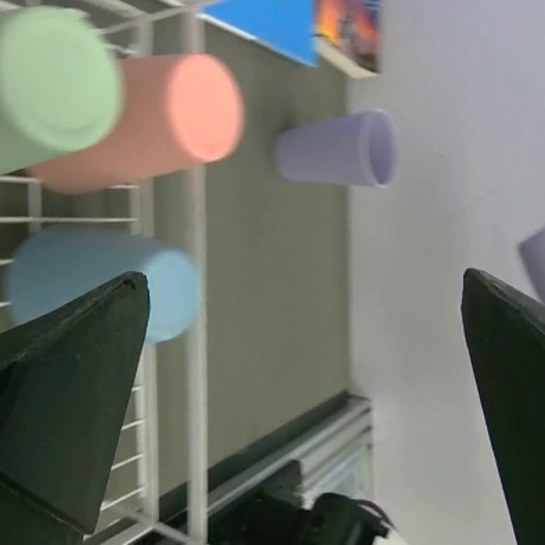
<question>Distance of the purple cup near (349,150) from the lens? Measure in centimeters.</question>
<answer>58.0</answer>
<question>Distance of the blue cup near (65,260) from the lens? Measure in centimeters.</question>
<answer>31.4</answer>
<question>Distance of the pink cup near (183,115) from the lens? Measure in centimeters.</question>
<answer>28.4</answer>
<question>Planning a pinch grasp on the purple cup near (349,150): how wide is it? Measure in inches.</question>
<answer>2.8</answer>
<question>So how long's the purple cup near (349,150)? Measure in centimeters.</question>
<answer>14.2</answer>
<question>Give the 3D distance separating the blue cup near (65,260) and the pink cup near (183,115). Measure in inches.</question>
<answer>4.5</answer>
